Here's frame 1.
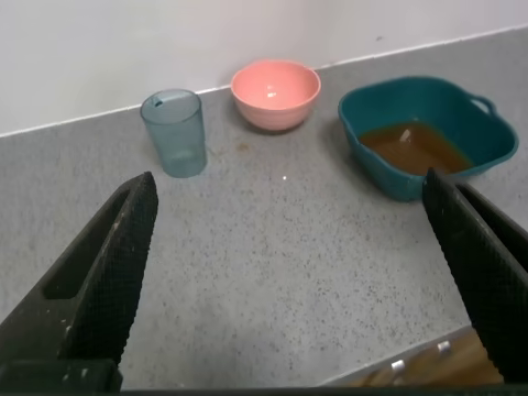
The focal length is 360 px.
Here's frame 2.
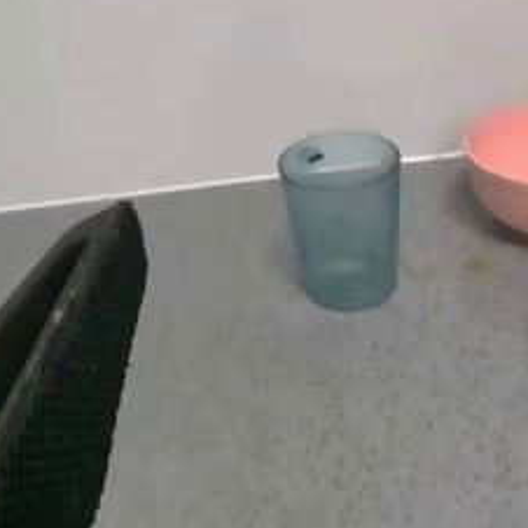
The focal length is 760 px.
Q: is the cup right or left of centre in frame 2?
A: right
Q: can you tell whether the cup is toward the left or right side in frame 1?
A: left
